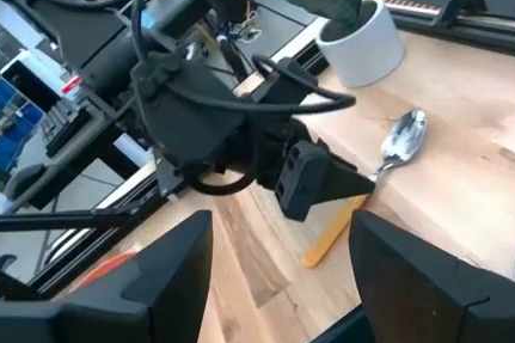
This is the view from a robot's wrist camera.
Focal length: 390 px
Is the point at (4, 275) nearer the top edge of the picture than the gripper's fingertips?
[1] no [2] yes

[1] no

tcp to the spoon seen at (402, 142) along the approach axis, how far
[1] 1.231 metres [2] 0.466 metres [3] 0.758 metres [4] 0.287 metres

[4] 0.287 metres

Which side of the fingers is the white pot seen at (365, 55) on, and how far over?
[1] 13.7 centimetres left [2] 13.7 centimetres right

[2] 13.7 centimetres right

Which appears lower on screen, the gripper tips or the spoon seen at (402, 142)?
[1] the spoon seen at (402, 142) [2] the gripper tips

[2] the gripper tips

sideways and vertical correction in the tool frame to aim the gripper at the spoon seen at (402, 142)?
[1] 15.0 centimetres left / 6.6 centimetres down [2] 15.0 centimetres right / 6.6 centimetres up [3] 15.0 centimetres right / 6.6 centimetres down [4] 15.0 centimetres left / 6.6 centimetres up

[3] 15.0 centimetres right / 6.6 centimetres down

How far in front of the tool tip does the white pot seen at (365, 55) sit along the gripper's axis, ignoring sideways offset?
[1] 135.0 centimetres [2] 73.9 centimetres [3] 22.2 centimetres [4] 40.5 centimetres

[4] 40.5 centimetres

